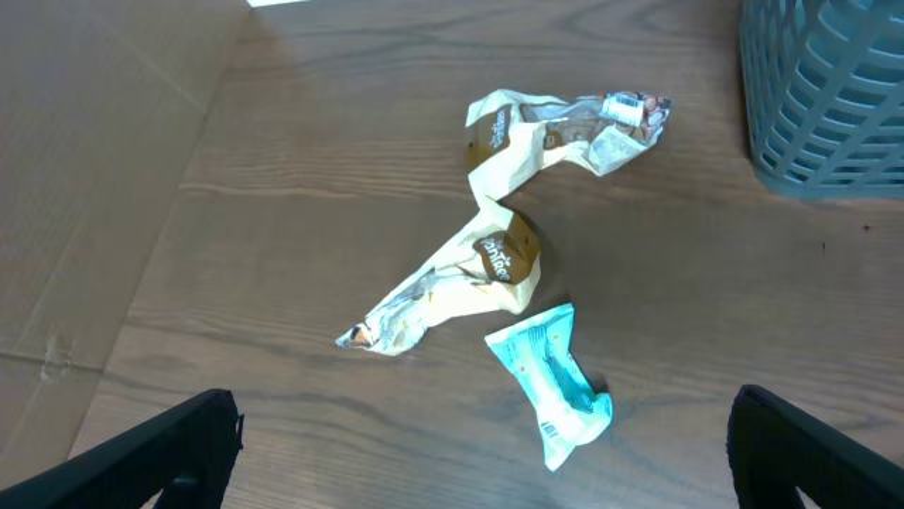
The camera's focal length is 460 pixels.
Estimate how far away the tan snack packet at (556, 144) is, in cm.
48.0
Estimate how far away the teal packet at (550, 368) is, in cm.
38.0
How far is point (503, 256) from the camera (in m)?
0.439
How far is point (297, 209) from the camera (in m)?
0.577
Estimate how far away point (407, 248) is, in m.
0.515
